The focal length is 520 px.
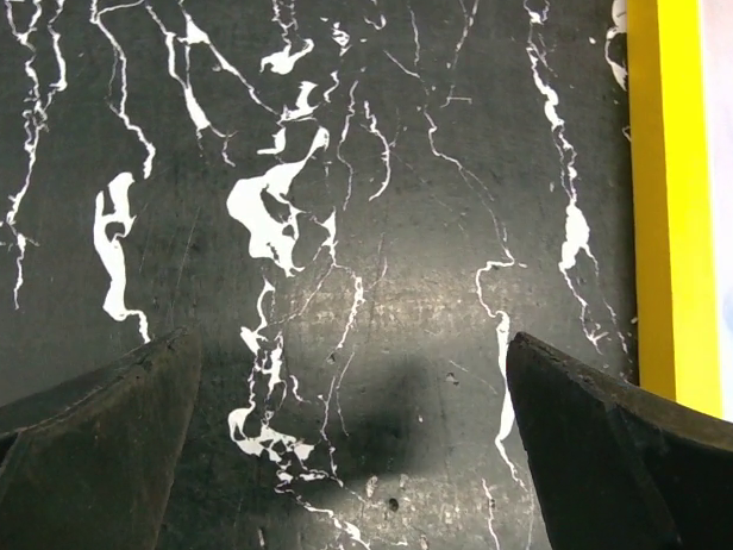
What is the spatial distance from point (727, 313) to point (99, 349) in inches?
9.45

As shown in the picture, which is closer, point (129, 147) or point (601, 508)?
point (601, 508)

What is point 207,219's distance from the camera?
185mm

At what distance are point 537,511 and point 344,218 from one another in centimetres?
13.2

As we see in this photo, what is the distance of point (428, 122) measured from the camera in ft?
0.683

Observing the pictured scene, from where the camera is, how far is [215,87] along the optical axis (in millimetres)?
193

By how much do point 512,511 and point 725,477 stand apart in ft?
0.470

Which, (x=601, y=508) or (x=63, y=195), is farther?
(x=63, y=195)

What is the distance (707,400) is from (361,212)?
0.148 meters

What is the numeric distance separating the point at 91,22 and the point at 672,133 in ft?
0.751

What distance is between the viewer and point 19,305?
0.554 ft

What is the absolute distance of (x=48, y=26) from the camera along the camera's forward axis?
0.185 metres

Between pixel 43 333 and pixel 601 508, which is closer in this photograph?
pixel 601 508

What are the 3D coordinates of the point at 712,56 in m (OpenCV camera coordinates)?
(0.153, -0.097, 0.228)

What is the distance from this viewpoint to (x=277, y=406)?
0.180m

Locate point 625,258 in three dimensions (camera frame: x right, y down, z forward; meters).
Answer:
(0.108, -0.007, 0.216)

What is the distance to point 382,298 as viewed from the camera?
193 millimetres

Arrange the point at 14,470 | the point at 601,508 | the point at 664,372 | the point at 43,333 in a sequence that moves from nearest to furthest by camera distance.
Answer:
the point at 14,470 → the point at 601,508 → the point at 43,333 → the point at 664,372

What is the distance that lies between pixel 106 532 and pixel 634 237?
214 mm

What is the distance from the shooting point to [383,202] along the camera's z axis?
19.9cm

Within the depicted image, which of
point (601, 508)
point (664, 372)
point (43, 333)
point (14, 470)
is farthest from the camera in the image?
point (664, 372)

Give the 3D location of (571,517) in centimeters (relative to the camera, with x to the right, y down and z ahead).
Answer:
(4.2, 5.0, 10.5)

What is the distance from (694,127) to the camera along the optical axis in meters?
0.209
